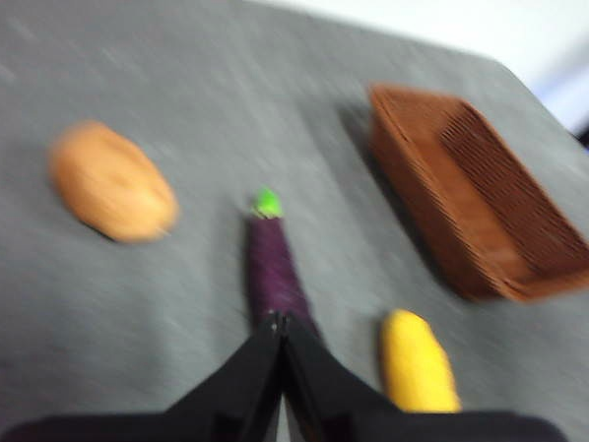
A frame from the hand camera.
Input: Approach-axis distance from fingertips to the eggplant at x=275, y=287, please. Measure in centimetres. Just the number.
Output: 16.7
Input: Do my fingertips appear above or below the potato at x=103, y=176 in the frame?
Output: below
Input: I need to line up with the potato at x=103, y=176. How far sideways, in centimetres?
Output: left: 11.4
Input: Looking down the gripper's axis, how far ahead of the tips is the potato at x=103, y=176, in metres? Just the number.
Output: 0.169
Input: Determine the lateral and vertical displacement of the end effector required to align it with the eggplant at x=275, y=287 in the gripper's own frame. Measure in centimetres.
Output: left: 0.4, down: 7.2
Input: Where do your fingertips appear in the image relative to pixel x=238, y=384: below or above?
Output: above
